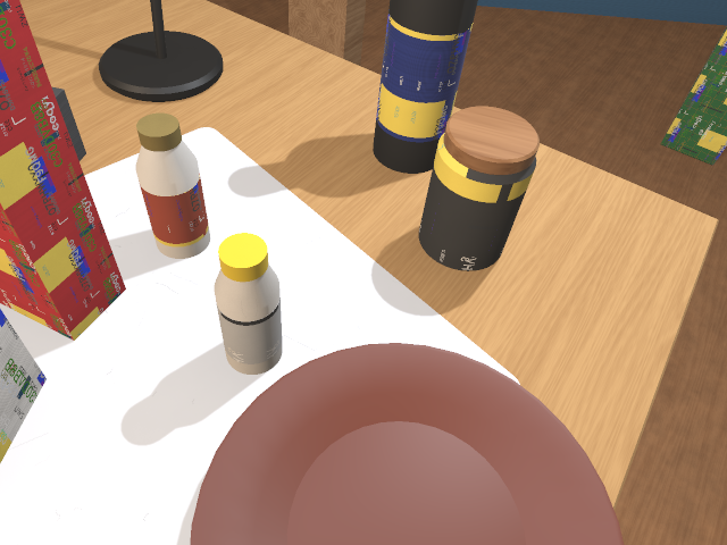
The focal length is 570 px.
Could you estimate how far the bottle seen at 249,304 is from the camera? Reply in plain English. -> It's about 362 millimetres away.
What is the distance between the camera and the jar seen at 477,186? Reply in plain English. -> It's roughly 431 millimetres from the lens.
Between the surface at 437,106 and the surface at 76,108, which is at greater depth? Reply in plain English. -> The surface at 76,108, it's more distant.
How do the surface at 113,290 and the surface at 281,520 compare, which is closer to the camera? Reply in plain English. -> The surface at 281,520 is closer.
